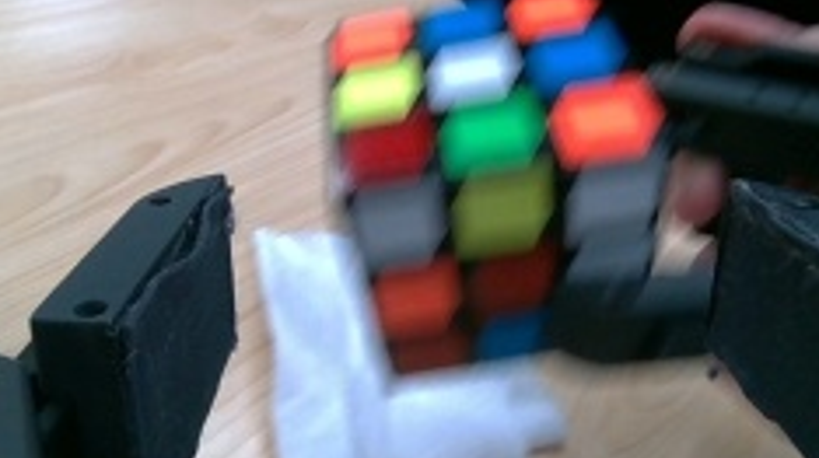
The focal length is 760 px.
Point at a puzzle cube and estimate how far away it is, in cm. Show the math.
Pixel: (495, 110)
Edge pixels: (340, 204), (660, 143)
Apparent size = √((660 - 340)² + (204 - 143)²) = 326 px
True size ≈ 5.9 cm
Depth = focal length · true size / apparent size = 760 · 5.9 / 326 = 13.8 cm
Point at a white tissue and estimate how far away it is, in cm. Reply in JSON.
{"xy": [400, 449], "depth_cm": 25.0}
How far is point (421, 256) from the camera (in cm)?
14.5
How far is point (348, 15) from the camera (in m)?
0.505
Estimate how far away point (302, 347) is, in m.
0.270
